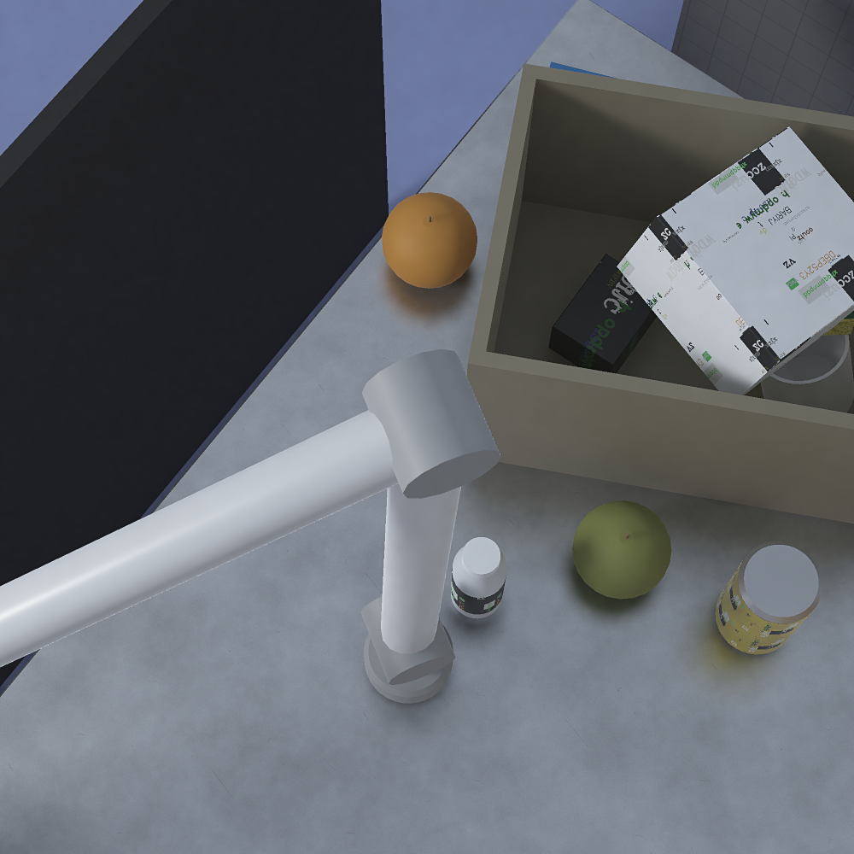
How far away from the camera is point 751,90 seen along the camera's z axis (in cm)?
221.8

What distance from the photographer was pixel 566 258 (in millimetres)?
1631

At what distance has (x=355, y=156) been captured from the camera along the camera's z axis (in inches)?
89.40

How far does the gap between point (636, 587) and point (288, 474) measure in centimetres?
56.9

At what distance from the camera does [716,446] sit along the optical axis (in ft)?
4.710

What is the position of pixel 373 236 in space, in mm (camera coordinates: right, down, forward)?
(-74, -266, 2539)

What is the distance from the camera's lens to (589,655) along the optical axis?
4.971ft

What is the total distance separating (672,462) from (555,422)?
0.364 feet

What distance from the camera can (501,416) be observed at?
146.1cm

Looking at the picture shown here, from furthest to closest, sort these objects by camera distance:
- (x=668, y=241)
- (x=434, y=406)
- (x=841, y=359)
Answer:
1. (x=841, y=359)
2. (x=668, y=241)
3. (x=434, y=406)

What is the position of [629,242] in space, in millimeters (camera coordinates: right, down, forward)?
(182, -165, 1636)

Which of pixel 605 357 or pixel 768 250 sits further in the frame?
pixel 605 357

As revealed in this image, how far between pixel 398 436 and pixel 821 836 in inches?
27.44

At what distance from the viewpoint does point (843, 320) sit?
1470 millimetres

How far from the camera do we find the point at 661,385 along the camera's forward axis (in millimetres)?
1359

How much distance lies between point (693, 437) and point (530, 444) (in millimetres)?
149

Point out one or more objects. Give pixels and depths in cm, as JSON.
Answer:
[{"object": "bottle", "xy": [478, 578], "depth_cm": 142.9}]
